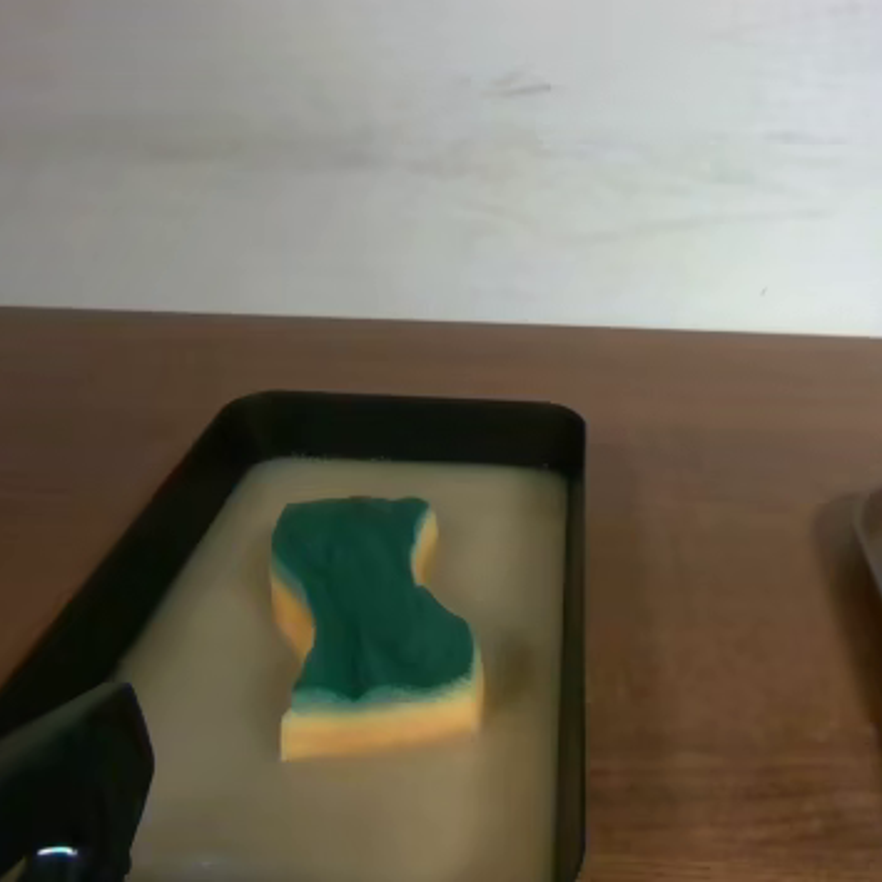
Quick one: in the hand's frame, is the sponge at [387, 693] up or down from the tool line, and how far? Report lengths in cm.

down by 12.9

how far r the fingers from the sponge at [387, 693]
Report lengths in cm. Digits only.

19.8

